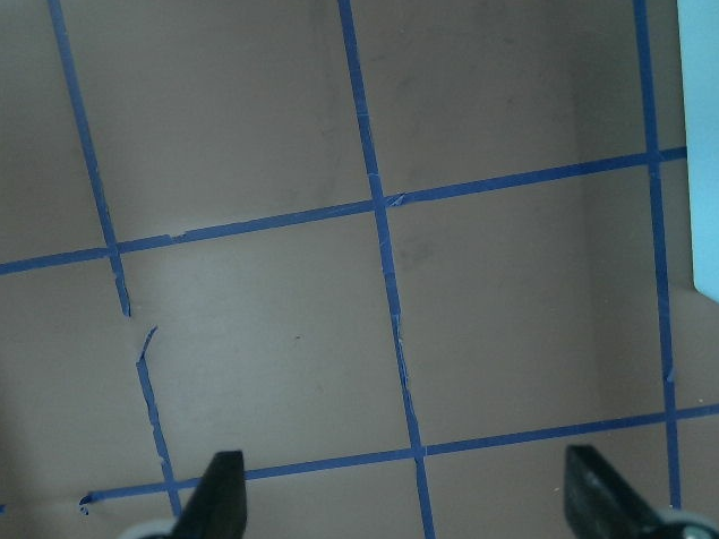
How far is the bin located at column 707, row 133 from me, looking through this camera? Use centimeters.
40.5 centimeters
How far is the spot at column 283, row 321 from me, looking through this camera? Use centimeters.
48.4 centimeters
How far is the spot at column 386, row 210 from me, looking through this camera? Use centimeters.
46.0 centimeters
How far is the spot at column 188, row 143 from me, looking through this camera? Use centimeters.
45.7 centimeters
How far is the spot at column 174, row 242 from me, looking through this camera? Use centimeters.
47.5 centimeters
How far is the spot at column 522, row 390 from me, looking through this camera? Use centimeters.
48.6 centimeters
